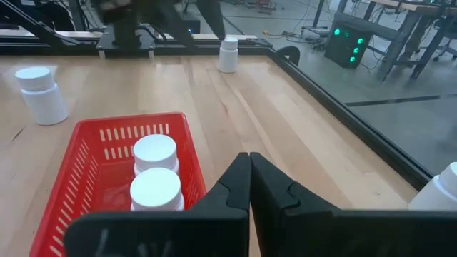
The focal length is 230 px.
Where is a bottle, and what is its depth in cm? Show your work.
Location: (41, 96)
Opposite edges: (30, 67), (53, 123)
Span in pixels = √((53 - 30)² + (123 - 67)²) = 61 px
Real span ≈ 7.6 cm
Depth = focal length × real span / span in pixels = 230 × 7.6 / 61 = 28.7 cm
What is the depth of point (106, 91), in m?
0.406
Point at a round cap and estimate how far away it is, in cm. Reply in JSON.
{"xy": [33, 77], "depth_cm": 27.9}
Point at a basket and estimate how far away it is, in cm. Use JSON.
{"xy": [91, 188], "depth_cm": 23.2}
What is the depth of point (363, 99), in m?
2.420
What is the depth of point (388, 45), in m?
3.103
